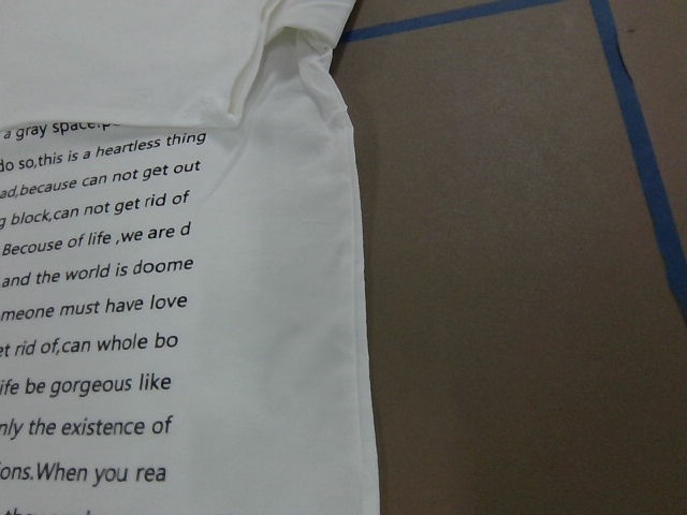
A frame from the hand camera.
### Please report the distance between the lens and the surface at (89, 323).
About 0.287 m from the camera.

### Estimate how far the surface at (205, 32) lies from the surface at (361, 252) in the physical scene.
I get 0.218 m.

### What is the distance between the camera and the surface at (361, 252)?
Roughly 0.267 m from the viewpoint.

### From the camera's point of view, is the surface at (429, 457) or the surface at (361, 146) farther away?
The farther one is the surface at (361, 146).

